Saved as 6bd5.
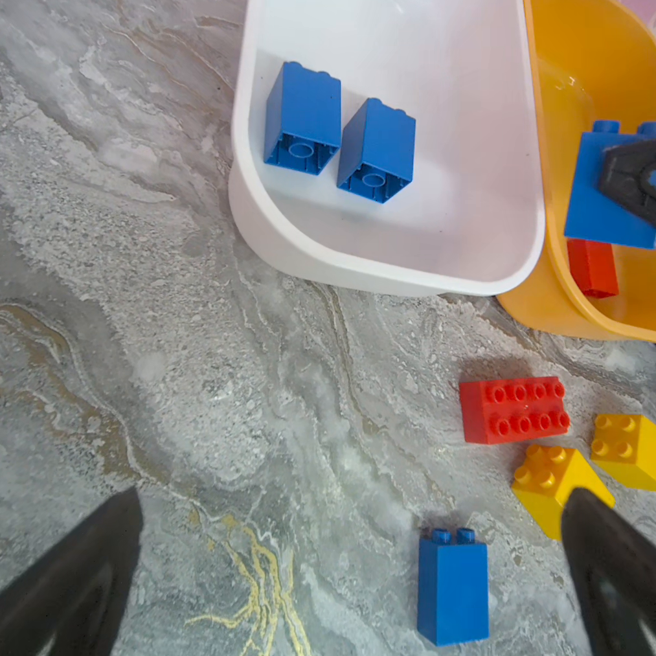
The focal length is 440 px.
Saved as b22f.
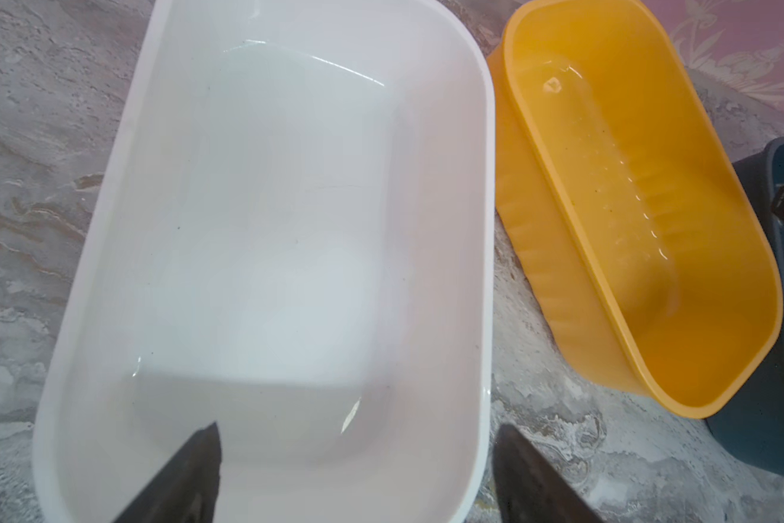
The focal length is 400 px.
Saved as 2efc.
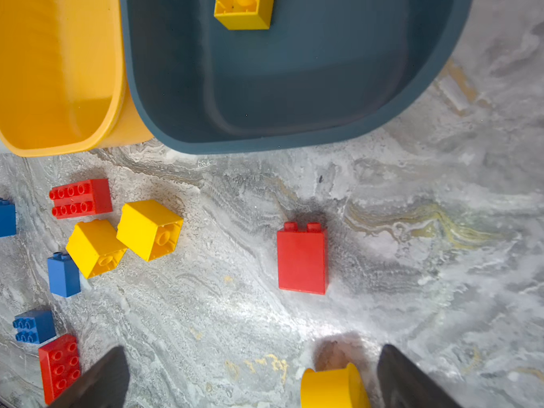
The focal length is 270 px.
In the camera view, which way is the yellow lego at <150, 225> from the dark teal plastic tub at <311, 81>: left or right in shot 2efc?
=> Left
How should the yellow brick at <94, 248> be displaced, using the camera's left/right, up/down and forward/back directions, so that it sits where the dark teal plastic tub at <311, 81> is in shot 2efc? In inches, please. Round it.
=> Right by 7 in, up by 4 in and back by 3 in
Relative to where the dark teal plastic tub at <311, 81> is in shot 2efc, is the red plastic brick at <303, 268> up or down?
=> Down
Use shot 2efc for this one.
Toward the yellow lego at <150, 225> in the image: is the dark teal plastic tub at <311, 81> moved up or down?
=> Down
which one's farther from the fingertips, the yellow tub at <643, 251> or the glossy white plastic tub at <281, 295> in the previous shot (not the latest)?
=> The yellow tub
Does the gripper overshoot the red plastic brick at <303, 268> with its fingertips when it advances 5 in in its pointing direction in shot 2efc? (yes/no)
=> Yes
